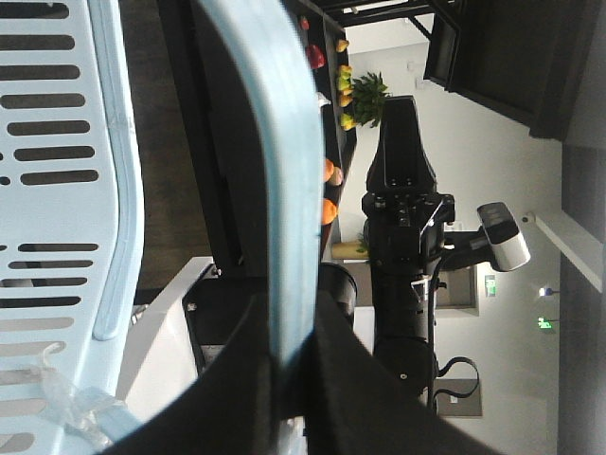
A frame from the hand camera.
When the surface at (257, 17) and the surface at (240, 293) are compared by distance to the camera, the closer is the surface at (257, 17).
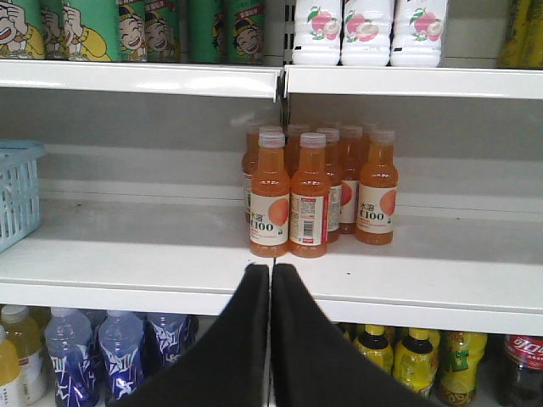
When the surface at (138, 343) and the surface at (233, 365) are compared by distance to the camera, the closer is the surface at (233, 365).
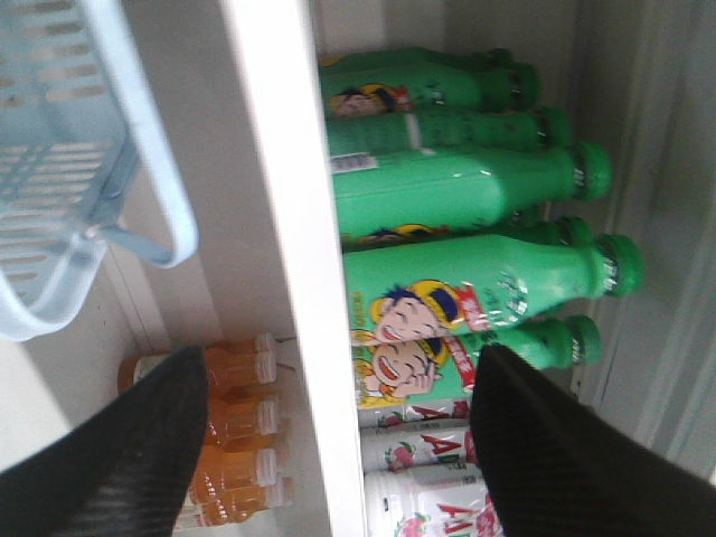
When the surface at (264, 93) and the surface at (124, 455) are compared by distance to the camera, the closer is the surface at (124, 455).
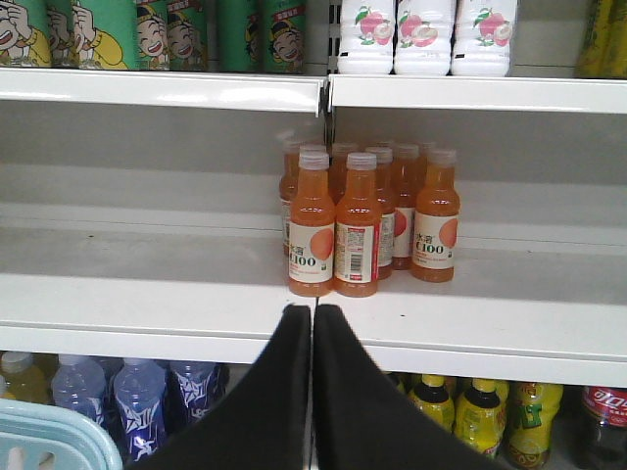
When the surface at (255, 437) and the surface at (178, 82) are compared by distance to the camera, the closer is the surface at (255, 437).
